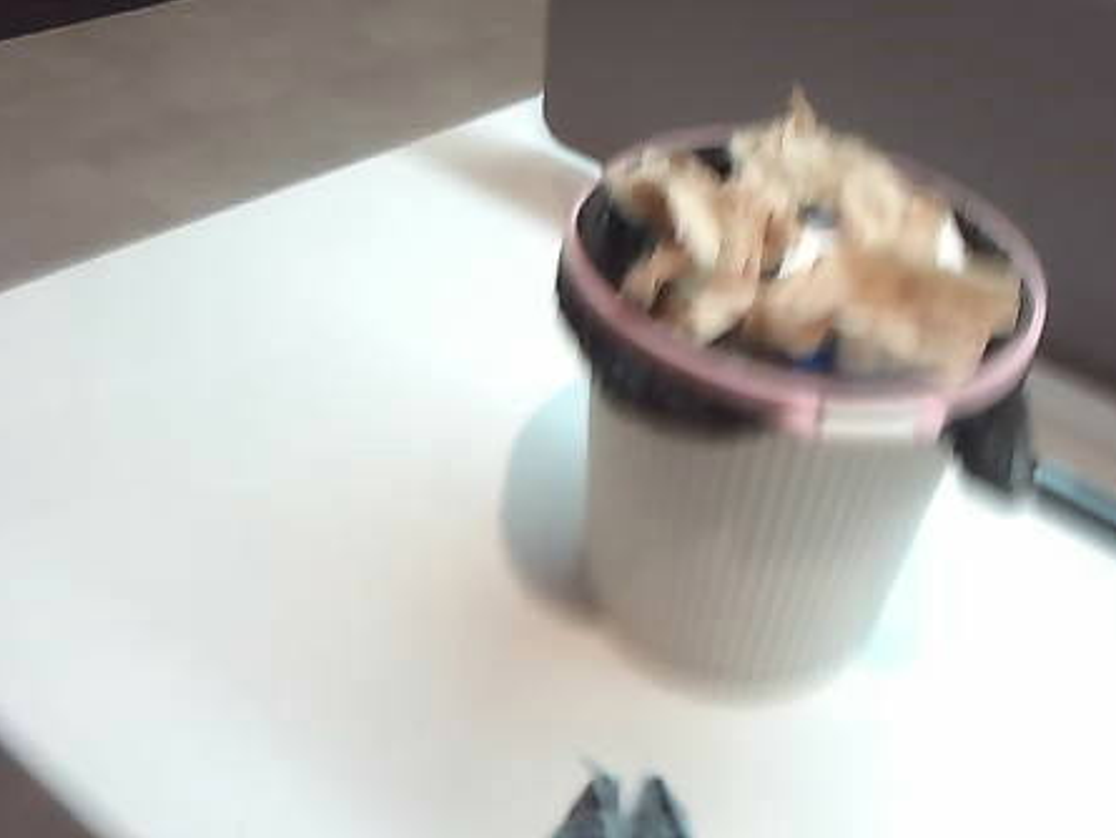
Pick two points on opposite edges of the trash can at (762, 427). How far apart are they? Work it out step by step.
Real span ≈ 22.3 cm
Edges: (590, 442), (1022, 406)
Apparent span = √((1022 - 590)² + (442 - 406)²) = 433 px
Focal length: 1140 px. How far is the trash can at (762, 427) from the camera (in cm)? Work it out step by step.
Depth = focal length × real span / apparent span = 1140 × 22.3 / 433 = 58.7 cm
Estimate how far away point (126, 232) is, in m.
2.25
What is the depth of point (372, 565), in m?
0.71
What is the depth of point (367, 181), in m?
1.08
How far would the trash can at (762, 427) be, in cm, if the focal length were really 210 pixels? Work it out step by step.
Depth = focal length × real span / apparent span = 210 × 22.3 / 433 = 10.8 cm
